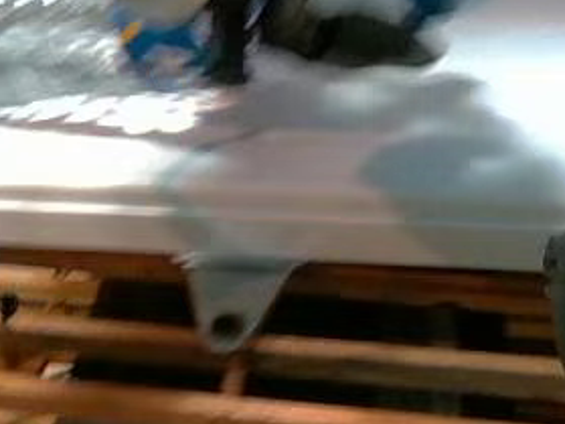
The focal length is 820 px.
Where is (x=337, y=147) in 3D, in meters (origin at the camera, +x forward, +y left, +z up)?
(0.303, -0.020, 0.024)

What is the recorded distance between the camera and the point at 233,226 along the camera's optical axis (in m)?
0.309

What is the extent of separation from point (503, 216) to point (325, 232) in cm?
6.3

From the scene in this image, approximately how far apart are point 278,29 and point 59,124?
115 mm

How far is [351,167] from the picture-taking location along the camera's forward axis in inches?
11.64

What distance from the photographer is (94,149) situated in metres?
0.314

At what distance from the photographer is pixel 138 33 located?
0.334 m

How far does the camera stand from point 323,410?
300 mm

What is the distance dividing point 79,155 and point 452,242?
14.4 centimetres

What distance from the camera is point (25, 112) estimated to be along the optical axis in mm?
332

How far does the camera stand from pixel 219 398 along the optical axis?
1.008 ft

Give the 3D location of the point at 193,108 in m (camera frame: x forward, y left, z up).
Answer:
(0.328, 0.036, 0.042)

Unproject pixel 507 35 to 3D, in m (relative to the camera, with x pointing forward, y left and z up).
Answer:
(0.343, -0.092, 0.073)

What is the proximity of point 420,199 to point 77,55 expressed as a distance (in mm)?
166

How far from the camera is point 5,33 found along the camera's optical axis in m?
0.369

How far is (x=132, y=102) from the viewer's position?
33.3 centimetres
